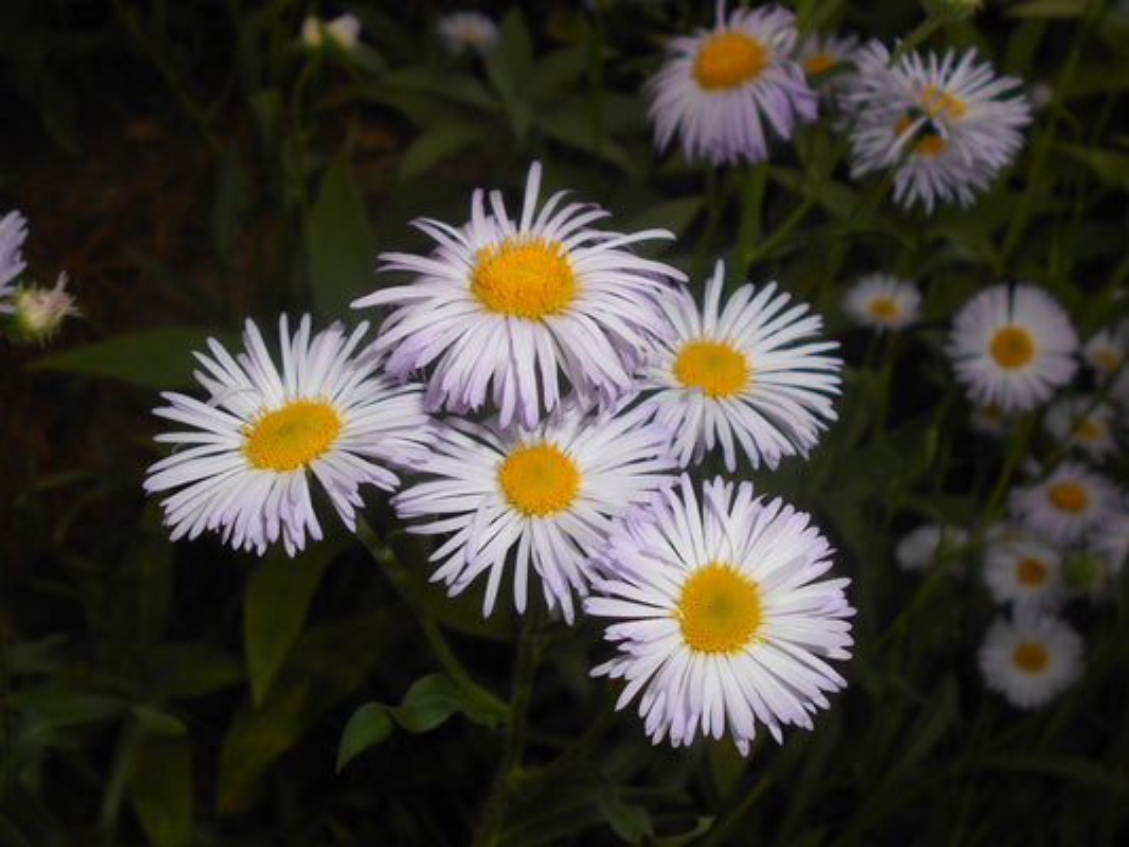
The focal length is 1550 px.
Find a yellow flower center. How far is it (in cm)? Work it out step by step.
Location: (524, 278)
Edges: (471, 274), (575, 280)
Apparent span = √((575 - 471)² + (280 - 274)²) = 104 px
Real span ≈ 1.3 cm
Depth = focal length · real span / apparent span = 1550 · 1.3 / 104 = 19.4 cm
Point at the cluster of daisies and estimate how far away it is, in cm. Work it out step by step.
Location: (551, 449)
Edges: (214, 341), (844, 583)
Apparent span = √((844 - 214)² + (583 - 341)²) = 675 px
Real span ≈ 8.6 cm
Depth = focal length · real span / apparent span = 1550 · 8.6 / 675 = 19.7 cm
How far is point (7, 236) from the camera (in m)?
0.213
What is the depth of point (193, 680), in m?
0.276
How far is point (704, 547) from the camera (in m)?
0.198
